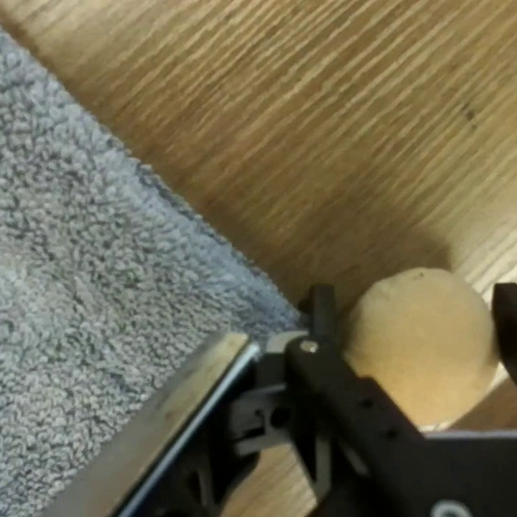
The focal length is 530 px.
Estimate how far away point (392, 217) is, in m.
0.173
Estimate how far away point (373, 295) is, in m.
0.157
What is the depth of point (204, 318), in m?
0.160
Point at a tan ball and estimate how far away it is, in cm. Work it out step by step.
Position in the image: (420, 331)
Edge pixels: (368, 290), (485, 392)
Span in pixels = √((485 - 368)² + (392 - 290)²) = 155 px
Real span ≈ 4.4 cm
Depth = focal length × real span / span in pixels = 530 × 4.4 / 155 = 15.0 cm
